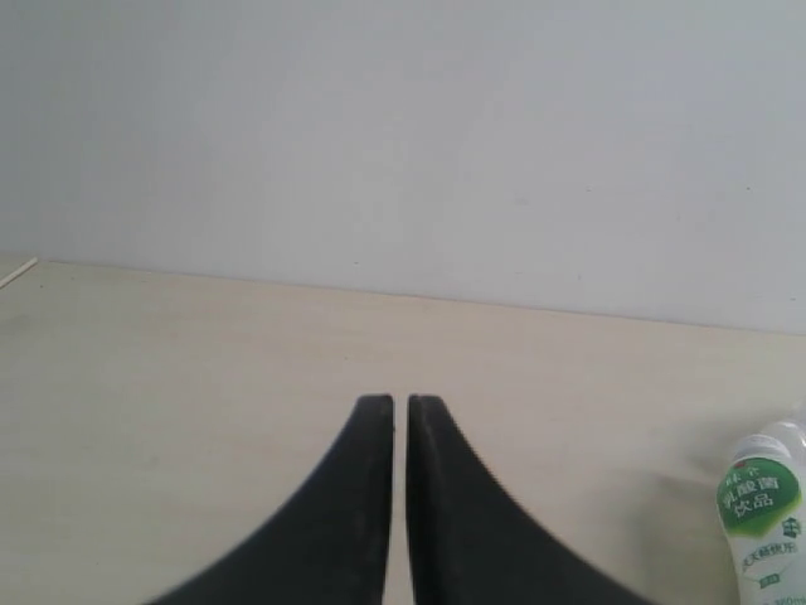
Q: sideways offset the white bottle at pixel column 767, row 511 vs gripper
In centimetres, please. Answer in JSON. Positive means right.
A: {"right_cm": 21.0}
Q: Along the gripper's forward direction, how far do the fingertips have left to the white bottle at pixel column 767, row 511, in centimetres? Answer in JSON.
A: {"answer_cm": 19.0}
